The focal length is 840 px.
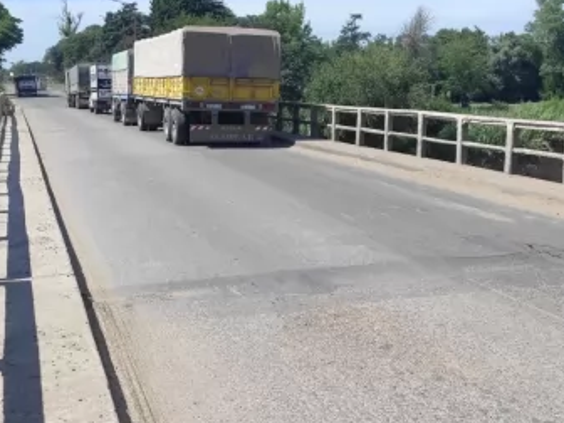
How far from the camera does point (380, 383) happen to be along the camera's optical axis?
4808 mm

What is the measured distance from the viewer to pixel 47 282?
22.6 feet

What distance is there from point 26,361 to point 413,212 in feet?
22.3

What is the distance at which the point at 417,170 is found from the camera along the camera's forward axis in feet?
52.1

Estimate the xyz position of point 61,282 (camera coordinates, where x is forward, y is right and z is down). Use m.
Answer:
(6.87, -1.75, 0.57)

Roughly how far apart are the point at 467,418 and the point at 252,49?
65.9 ft

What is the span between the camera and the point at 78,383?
4.67m

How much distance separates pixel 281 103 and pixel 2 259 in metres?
20.6

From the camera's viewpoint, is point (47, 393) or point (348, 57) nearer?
point (47, 393)

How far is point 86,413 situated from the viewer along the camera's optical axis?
427 centimetres

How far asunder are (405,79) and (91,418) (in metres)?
25.2

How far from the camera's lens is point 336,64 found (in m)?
29.5

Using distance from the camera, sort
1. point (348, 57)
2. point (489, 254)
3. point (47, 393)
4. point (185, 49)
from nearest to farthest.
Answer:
1. point (47, 393)
2. point (489, 254)
3. point (185, 49)
4. point (348, 57)

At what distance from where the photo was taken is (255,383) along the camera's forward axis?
4.90 metres

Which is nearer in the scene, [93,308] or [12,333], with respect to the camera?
[12,333]

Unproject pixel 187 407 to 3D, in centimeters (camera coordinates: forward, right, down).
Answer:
(463, -51, 106)

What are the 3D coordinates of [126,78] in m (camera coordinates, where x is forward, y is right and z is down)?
(33.90, -6.15, -5.31)

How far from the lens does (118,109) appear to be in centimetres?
3652

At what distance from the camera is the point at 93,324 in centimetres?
614

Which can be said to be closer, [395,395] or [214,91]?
[395,395]

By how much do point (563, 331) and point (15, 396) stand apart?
3.47 m

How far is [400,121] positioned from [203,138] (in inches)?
213

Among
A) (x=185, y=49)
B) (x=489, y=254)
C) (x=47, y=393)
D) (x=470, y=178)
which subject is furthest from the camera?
(x=185, y=49)
